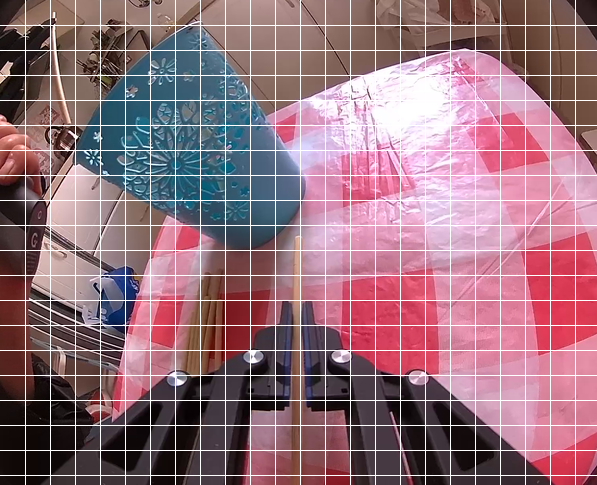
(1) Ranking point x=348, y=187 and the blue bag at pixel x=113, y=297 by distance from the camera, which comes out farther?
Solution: the blue bag at pixel x=113, y=297
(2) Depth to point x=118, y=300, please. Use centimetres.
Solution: approx. 59.0 centimeters
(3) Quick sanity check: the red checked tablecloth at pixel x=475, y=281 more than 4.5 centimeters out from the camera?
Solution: yes
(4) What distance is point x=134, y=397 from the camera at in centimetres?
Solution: approx. 19.7 centimeters
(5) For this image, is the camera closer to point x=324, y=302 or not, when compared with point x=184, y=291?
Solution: yes
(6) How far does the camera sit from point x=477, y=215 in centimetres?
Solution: approx. 11.6 centimeters
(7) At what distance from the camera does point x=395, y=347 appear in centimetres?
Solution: approx. 11.2 centimeters
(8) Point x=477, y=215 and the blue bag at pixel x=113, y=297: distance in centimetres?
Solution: approx. 87.5 centimeters
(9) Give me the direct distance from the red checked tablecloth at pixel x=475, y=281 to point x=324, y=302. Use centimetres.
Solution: approx. 9.1 centimeters
